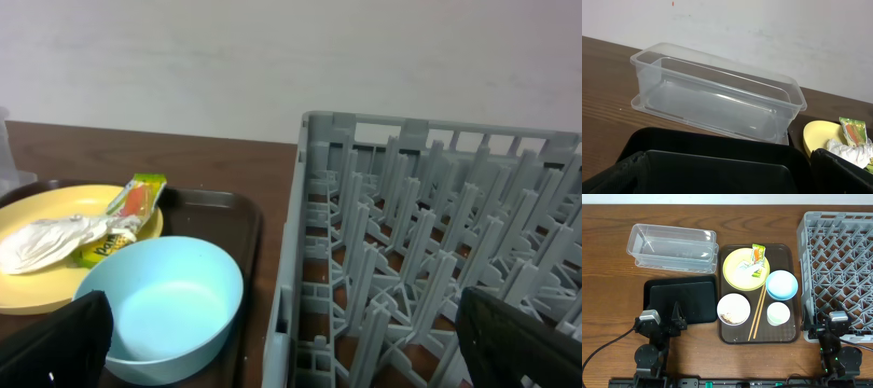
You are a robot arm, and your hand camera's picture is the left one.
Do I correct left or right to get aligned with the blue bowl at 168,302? Left, as far as I can tell.
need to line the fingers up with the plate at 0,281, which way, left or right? Left, I think.
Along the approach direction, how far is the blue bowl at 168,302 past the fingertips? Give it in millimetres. 153 mm forward.
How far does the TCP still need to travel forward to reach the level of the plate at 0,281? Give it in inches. Roughly 6.7 in.
